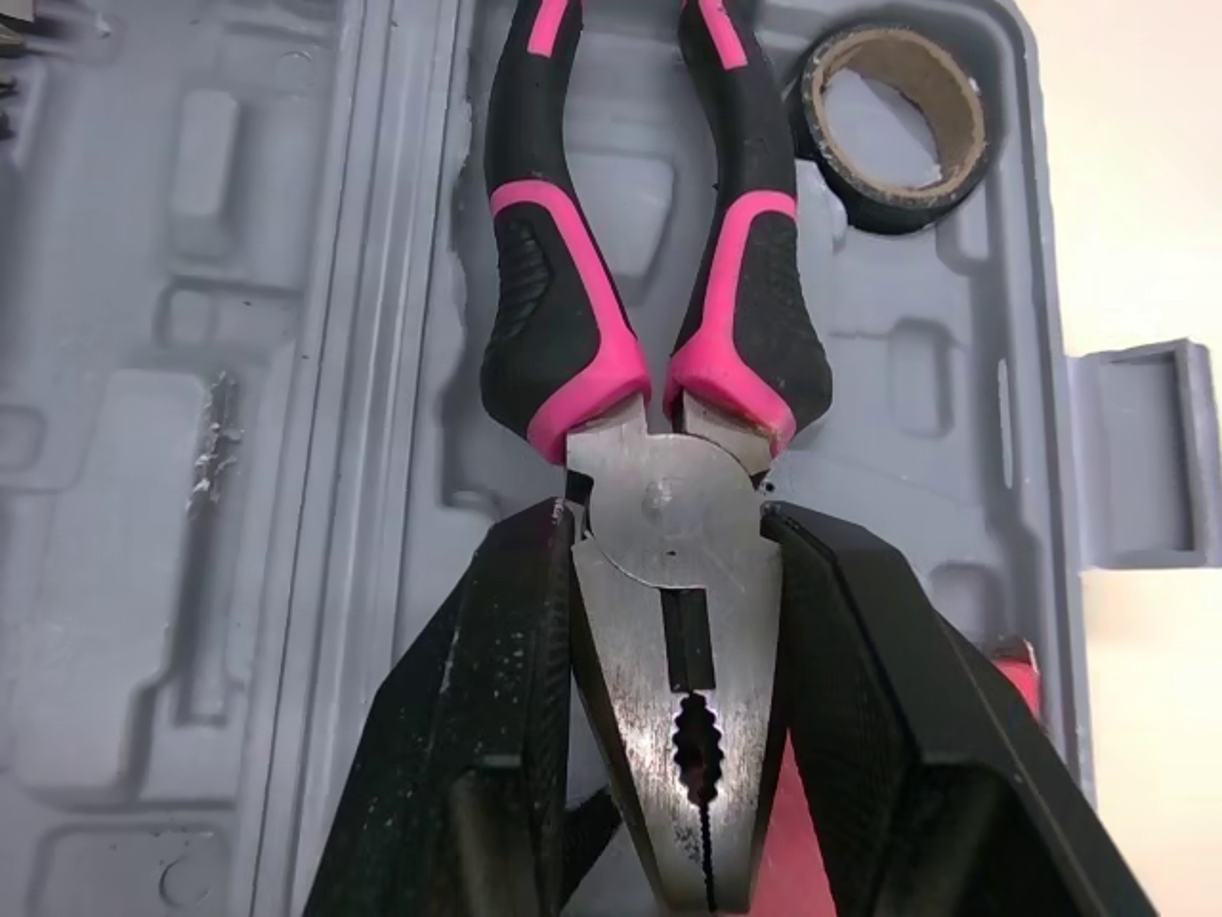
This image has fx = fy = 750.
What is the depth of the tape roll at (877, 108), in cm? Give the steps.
True size ~ 4.3 cm
Edge pixels: (823, 39), (954, 207)
Apparent size = sqrt((954 - 823)**2 + (207 - 39)**2) = 213 px
Depth = focal length * true size / apparent size = 750 * 4.3 / 213 = 15.1 cm
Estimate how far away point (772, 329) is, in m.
0.100
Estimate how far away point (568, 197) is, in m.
0.107
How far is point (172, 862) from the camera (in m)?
0.115
